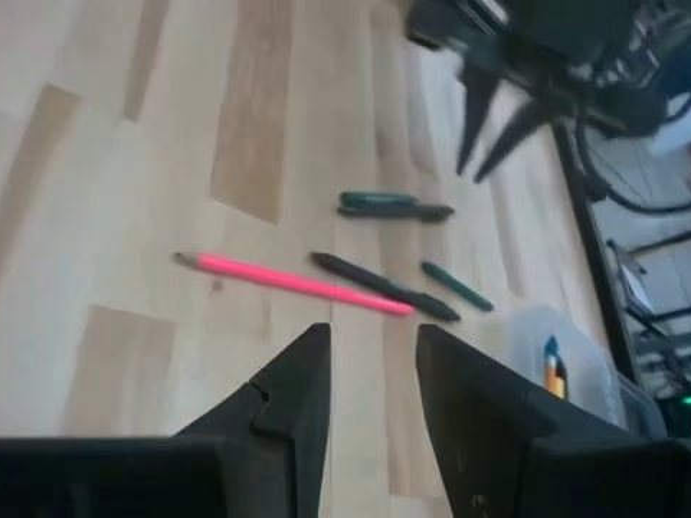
<question>What's the distance to pixel column 428, row 170 from the camera position?</question>
<answer>0.429 m</answer>
<question>Taking depth into account, what's the distance between pixel column 474, row 461 and pixel column 428, row 170?</question>
<answer>0.375 m</answer>
<question>Please determine whether pixel column 421, row 265 is closer to the camera than pixel column 474, row 461.</question>
<answer>no</answer>
<question>Could you estimate how far pixel column 150, row 209 is from the camera?</question>
<answer>0.227 m</answer>
<question>Camera distance of pixel column 45, row 241?</question>
<answer>0.189 m</answer>
<question>Which of pixel column 603, row 295 and pixel column 147, row 256 is at the greater distance from the camera?</question>
<answer>pixel column 603, row 295</answer>
